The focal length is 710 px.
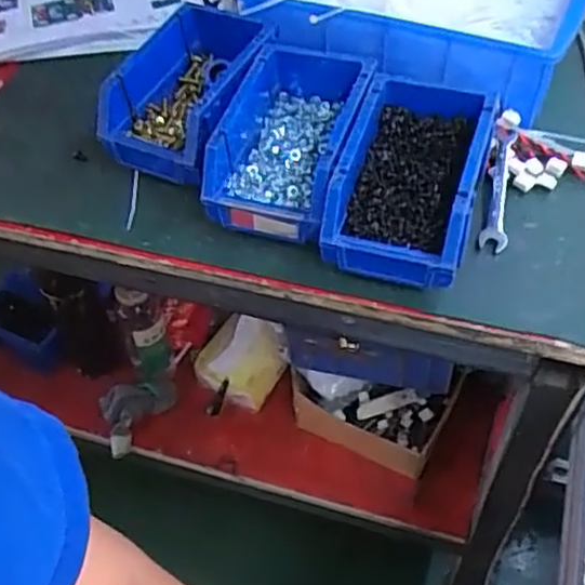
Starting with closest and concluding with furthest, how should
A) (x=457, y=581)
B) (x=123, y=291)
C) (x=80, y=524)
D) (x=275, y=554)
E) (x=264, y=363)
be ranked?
(x=80, y=524) → (x=123, y=291) → (x=264, y=363) → (x=457, y=581) → (x=275, y=554)

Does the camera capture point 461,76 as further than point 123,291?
No

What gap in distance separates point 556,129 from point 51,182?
1.482 ft

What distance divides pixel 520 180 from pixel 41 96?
47.6cm

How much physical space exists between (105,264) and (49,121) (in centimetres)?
18.7

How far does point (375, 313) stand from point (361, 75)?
0.638 feet

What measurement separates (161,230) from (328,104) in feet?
0.592

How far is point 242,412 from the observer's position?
93.4 cm

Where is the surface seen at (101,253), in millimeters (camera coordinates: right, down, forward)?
(-160, -32, 593)

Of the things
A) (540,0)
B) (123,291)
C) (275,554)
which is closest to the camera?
(540,0)

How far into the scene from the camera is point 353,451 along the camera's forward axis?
89.6cm

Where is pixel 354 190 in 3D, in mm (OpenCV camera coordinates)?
(47, -77, 540)

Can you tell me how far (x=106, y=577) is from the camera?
1.191 ft

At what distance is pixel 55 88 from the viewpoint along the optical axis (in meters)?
0.727

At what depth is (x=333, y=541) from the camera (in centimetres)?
122.5

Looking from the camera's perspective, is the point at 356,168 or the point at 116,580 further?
the point at 356,168

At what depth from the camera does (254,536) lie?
1.279m

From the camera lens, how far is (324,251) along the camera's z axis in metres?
0.523

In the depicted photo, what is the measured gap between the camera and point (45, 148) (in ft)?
2.172

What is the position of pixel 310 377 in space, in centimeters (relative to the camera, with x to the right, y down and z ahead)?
(2.2, 10.4, 86.6)

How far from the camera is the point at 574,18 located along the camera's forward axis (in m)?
0.614

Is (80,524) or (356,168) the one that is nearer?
(80,524)

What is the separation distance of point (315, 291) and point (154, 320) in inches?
15.62
